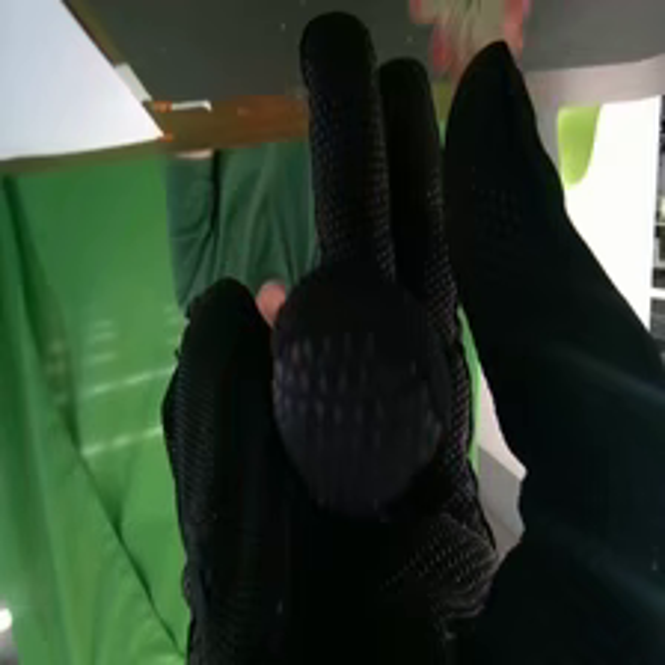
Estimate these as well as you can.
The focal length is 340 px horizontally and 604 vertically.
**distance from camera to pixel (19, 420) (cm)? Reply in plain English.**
Pixel (19, 420) is at a depth of 115.6 cm.

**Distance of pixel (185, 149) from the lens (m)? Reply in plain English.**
Pixel (185, 149) is at a depth of 0.334 m.

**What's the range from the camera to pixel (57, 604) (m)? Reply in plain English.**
The range from the camera to pixel (57, 604) is 1.264 m.

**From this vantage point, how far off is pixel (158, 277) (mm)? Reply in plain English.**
Along the camera's viewing axis, pixel (158, 277) is 1222 mm out.

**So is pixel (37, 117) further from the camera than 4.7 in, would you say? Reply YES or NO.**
YES.

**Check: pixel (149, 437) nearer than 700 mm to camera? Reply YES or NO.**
NO.

